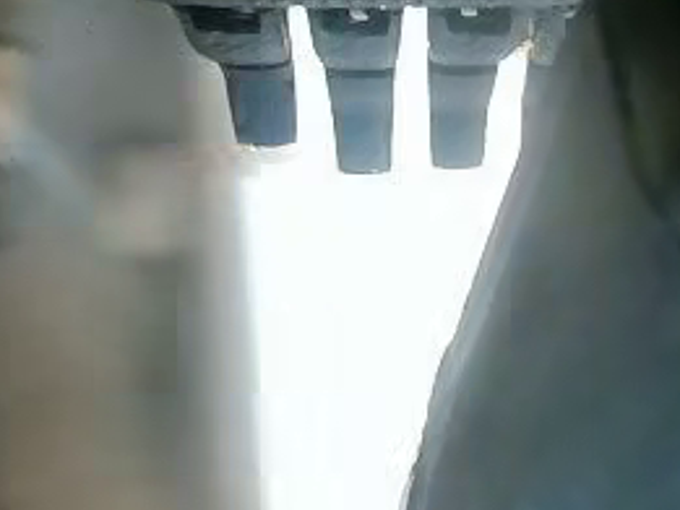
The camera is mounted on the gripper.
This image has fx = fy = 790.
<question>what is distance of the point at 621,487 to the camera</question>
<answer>6.5 centimetres</answer>
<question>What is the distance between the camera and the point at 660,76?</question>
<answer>5.2 centimetres</answer>
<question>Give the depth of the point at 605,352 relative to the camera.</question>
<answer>6.0 centimetres</answer>
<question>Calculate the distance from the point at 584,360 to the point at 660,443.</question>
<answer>0.9 centimetres</answer>
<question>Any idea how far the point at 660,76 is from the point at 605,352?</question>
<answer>2.2 centimetres</answer>
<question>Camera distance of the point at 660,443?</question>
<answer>6.2 centimetres</answer>
